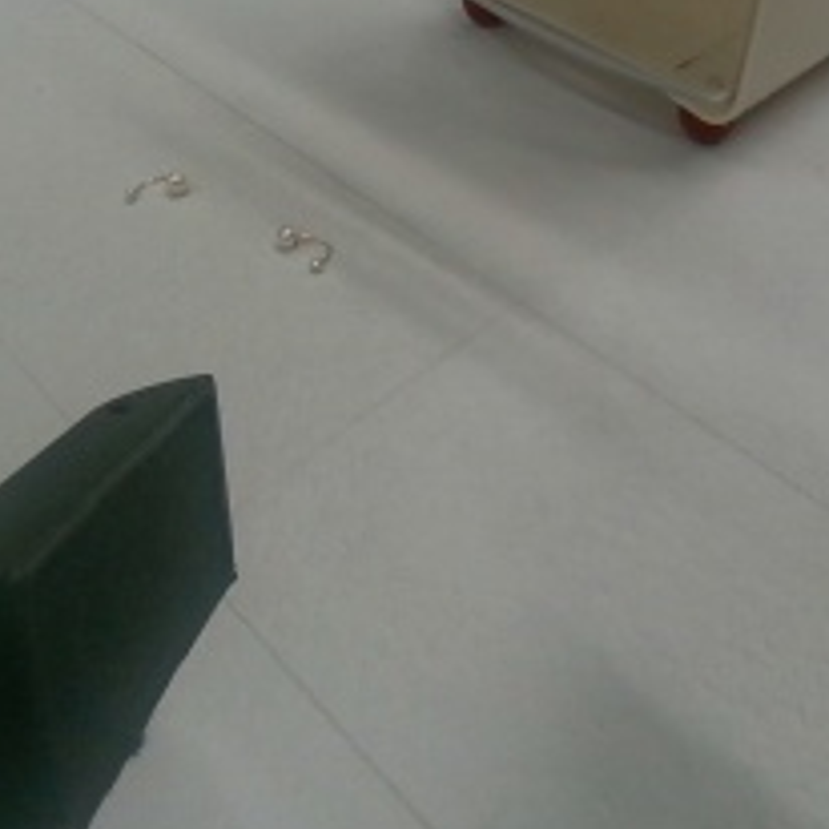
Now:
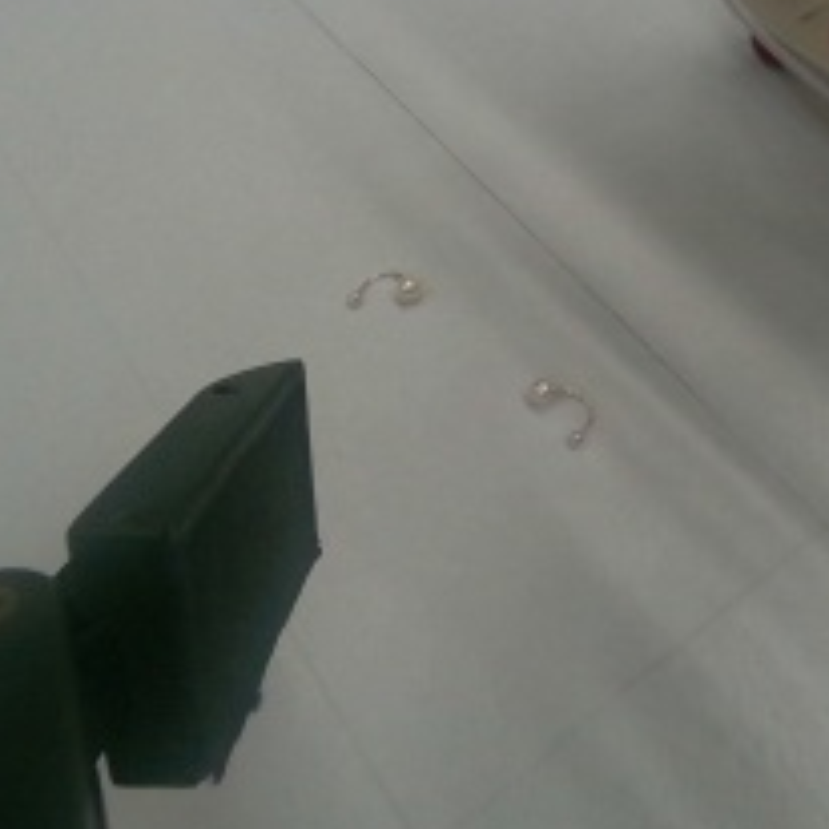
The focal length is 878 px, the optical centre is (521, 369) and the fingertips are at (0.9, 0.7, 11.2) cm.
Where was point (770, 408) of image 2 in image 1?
[476, 234]
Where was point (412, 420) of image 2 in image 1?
[180, 270]
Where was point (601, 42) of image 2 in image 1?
[344, 19]
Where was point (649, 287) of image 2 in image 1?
[379, 168]
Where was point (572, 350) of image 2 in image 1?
[313, 211]
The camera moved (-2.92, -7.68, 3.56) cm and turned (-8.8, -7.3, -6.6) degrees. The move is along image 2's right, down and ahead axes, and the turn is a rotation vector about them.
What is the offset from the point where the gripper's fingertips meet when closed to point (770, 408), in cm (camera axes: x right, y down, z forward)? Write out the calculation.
In image 1: (476, 234)
Lens distortion: small
With the camera's turn undone = (476, 234) rotated by (8.8, 7.3, 6.6) degrees = (613, 93)
Shift in y = 93 - 408 = -315 px
Pixels from centre = 93 - 369 = -276 px
Depth = (focal length * move down - pixels from centre * move ahead) / shift = (878 * (-7.68) - (-276) * 3.56) / (-315) = (-6743.04 - (-982.56)) / (-315) = -5760.48 / (-315) = 18.3 cm
Right of the camera = (x - centre x) * depth / focal length = (770 - 521) * 18.3 / 878 = 5.2 cm
Down from the camera = (y - centre y) * depth / focal length = (408 - 369) * 18.3 / 878 = 0.8 cm
Offset = (right, down, depth) - fingertips = (5.2, 0.8, 18.3) - (0.9, 0.7, 11.2) = (4.3, 0.1, 7.1) cm
Would the fingertips close on that exact spot? no
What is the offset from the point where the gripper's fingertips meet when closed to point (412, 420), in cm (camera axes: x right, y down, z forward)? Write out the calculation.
In image 1: (180, 270)
Lens distortion: small
With the camera's turn undone = (180, 270) rotated by (8.8, 7.3, 6.6) degrees = (316, 104)
Shift in y = 104 - 420 = -316 px
Pixels from centre = 104 - 369 = -265 px
Depth = (focal length * move down - pixels from centre * move ahead) / shift = (878 * (-7.68) - (-265) * 3.56) / (-316) = (-6743.04 - (-943.4)) / (-316) = -5799.64 / (-316) = 18.4 cm
Right of the camera = (x - centre x) * depth / focal length = (412 - 521) * 18.4 / 878 = -2.3 cm
Down from the camera = (y - centre y) * depth / focal length = (420 - 369) * 18.4 / 878 = 1.1 cm
Offset = (right, down, depth) - fingertips = (-2.3, 1.1, 18.4) - (0.9, 0.7, 11.2) = (-3.2, 0.4, 7.2) cm
Would the fingertips close on that exact spot? no
